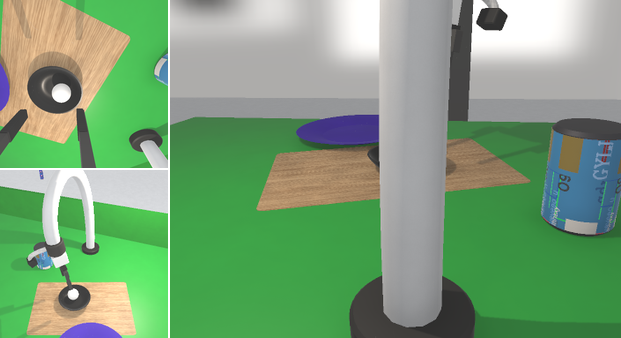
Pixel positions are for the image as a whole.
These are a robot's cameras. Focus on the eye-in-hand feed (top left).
> How far laterally do the gripper fingers have to travel to be aligned with the bowl @ [46, 85]?
3.6 cm to the left
> How far laterally do the gripper fingers have to travel to be aligned with the ball @ [61, 93]?
0.6 cm to the right
> Based on the wrist camera, what up or down move of the end effector aligns it with the ball @ [61, 93]?
0.3 cm up
> Vertical offset of the bowl @ [46, 85] w.r.t. gripper axis, gripper frame.
0.5 cm up
> Suppose you drive the end effector forward by 20 cm. Would you still come up short of the bowl @ [46, 85]?
no
> What's the along-axis gap between the gripper tips and the ball @ [61, 93]?
6.3 cm
